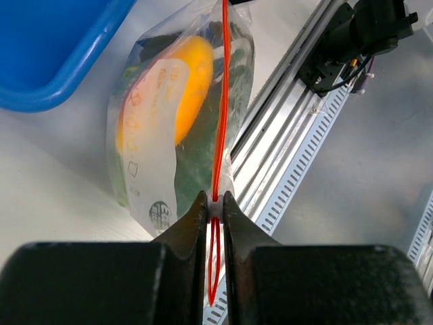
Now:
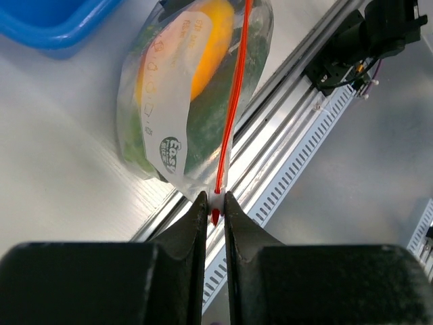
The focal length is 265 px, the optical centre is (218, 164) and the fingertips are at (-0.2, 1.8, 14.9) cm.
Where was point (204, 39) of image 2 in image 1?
[181, 88]
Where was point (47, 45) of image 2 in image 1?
[38, 107]
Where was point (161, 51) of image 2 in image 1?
[138, 105]
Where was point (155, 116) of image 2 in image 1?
[140, 176]
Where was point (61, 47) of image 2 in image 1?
[51, 107]
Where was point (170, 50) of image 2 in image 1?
[147, 104]
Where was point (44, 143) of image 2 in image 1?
[41, 192]
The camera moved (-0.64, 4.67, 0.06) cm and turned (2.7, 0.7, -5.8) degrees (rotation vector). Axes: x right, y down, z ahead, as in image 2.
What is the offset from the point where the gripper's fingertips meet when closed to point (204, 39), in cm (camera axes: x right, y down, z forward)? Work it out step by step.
Match in image 1: (181, 88)
Lens distortion: small
Corrected for the turn = (181, 88) rotated by (-2.7, -0.7, 5.8) degrees = (185, 98)
Parallax in y = 98 - 39 = 59 px
Pixels from centre = 98 - 164 = -66 px
Depth = (focal length * move down - pixels from centre * move ahead) / parallax = (265 * 4.67 - (-66) * 0.06) / 59 = (1237.55 - (-3.96)) / 59 = 1241.51 / 59 = 21.0 cm
Right of the camera = (x - centre x) * depth / focal length = (204 - 218) * 21.0 / 265 = -1.1 cm
Down from the camera = (y - centre y) * depth / focal length = (39 - 164) * 21.0 / 265 = -9.9 cm
Offset = (right, down, depth) - fingertips = (-1.1, -9.9, 21.0) - (-0.2, 1.8, 14.9) = (-0.9, -11.7, 6.1) cm
Is that point where the fingertips would close? no
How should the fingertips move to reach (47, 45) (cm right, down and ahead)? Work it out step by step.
Match in image 1: (38, 107)
Lens distortion: small
Corrected for the turn = (38, 107) rotated by (-2.7, -0.7, 5.8) degrees = (41, 102)
Parallax in y = 102 - 45 = 57 px
Pixels from centre = 102 - 164 = -62 px
Depth = (focal length * move down - pixels from centre * move ahead) / parallax = (265 * 4.67 - (-62) * 0.06) / 57 = (1237.55 - (-3.72)) / 57 = 1241.27 / 57 = 21.8 cm
Right of the camera: about -14.3 cm
Down from the camera: about -10.0 cm
Offset = (right, down, depth) - fingertips = (-14.3, -10.0, 21.8) - (-0.2, 1.8, 14.9) = (-14.1, -11.8, 6.9) cm
Is that point where the fingertips would close? no
